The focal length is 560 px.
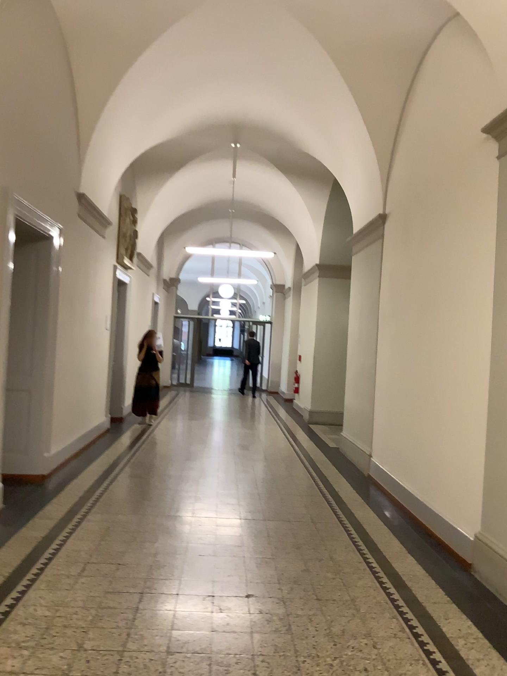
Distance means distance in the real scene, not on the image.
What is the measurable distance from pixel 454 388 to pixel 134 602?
8.97 ft

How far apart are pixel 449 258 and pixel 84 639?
12.0 ft

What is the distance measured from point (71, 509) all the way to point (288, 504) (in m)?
1.83

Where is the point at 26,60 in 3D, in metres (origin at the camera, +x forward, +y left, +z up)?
(4.50, 1.82, 2.20)

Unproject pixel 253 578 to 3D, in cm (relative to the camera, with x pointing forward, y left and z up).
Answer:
(345, 1, -149)

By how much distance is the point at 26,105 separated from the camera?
4.48 m

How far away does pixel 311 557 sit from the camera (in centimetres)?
384

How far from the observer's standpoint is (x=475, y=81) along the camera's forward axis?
416 cm

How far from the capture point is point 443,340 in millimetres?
4617

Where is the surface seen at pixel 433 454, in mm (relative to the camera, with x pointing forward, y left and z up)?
(4637, -1471, -974)

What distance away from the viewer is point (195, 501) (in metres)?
4.92

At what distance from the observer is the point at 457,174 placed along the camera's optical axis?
441cm

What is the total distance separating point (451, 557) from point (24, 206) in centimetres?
423

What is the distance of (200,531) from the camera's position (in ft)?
13.8

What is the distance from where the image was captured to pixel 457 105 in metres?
4.46

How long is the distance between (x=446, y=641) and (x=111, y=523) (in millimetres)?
2512

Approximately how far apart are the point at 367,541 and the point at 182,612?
5.65 ft

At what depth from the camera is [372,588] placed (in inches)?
134
